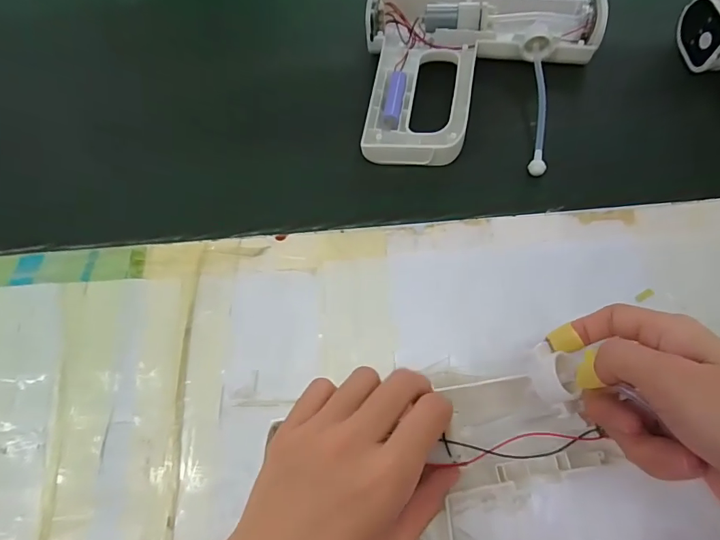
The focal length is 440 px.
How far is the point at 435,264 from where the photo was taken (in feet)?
1.083

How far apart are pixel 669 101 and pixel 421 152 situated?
0.826ft

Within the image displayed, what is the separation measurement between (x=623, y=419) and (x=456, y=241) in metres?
0.171

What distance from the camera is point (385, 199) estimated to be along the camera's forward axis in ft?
1.301

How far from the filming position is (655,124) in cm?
39.8

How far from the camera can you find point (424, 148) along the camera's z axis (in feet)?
1.220

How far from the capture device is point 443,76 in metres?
0.404

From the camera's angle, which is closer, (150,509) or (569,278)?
(150,509)

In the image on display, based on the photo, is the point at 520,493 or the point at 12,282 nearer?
the point at 520,493

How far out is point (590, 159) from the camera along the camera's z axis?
0.399 metres

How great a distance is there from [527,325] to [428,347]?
7.2cm

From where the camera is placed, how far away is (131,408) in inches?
12.32

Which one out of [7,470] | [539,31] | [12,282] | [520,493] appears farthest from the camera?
[539,31]

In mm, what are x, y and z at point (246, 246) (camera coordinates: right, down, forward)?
(-88, -18, 354)

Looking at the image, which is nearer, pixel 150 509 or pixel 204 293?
pixel 150 509

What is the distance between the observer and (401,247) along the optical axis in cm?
33.9

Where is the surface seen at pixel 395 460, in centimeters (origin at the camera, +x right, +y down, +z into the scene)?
(1.5, 8.1, 18.5)

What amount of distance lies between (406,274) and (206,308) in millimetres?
149

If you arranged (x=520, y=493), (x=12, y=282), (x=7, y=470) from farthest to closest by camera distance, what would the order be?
(x=12, y=282), (x=7, y=470), (x=520, y=493)

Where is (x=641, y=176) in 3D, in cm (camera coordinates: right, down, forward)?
(25.6, -8.6, 38.7)

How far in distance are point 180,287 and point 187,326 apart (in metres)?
0.032

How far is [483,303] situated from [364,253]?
97 mm

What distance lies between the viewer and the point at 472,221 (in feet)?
1.123
